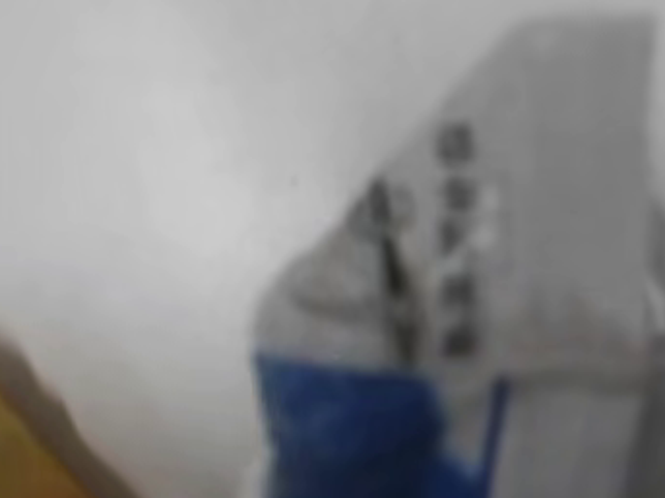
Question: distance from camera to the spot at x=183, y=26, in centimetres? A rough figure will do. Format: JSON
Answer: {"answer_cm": 14}

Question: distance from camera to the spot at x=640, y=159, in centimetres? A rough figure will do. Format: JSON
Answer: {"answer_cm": 14}

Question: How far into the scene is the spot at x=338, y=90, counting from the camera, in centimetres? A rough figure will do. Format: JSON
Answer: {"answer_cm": 14}

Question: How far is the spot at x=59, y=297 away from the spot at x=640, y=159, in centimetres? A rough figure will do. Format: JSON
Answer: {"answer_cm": 9}

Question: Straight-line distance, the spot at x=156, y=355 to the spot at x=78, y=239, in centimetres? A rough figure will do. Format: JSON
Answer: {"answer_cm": 2}

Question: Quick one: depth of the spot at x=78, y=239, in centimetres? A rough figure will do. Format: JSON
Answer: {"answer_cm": 14}

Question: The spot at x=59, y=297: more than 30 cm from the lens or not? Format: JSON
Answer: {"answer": false}

